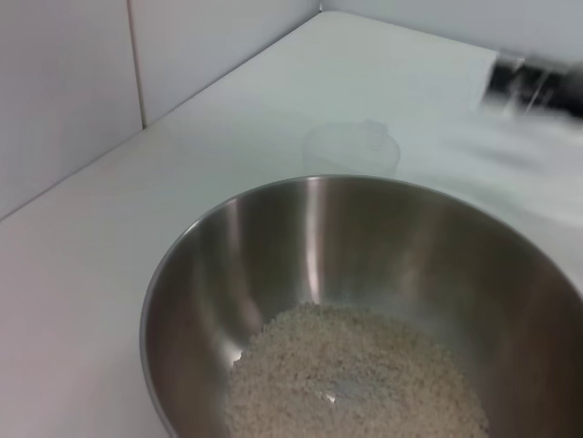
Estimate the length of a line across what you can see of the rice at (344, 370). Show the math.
Actual size ~ 13.8 cm
Edges: (231, 370), (460, 370)
Size in the image = 460 - 231 = 229 px
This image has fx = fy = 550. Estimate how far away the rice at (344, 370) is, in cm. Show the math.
Depth = focal length * actual size / size in the image = 550 * 13.8 / 229 = 33.1 cm
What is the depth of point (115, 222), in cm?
43.9
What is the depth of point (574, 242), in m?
0.445
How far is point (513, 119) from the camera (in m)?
0.586
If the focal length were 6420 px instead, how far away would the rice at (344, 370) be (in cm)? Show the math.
Depth = focal length * actual size / size in the image = 6420 * 13.8 / 229 = 386.9 cm
